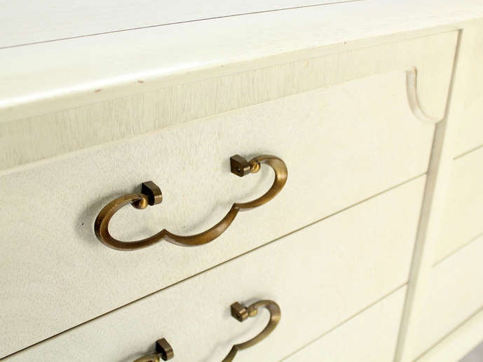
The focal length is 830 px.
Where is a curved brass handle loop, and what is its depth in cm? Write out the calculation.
Position in the image: (157, 198)
Endpoints: (97, 236), (287, 176)
Apparent size = sqrt((287 - 97)^2 + (236 - 176)^2) = 199 px
True size: about 12.0 cm
Depth = focal length * true size / apparent size = 830 * 12.0 / 199 = 50.1 cm
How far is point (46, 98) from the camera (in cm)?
40.8
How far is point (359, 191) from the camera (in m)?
0.61
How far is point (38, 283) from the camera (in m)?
0.46
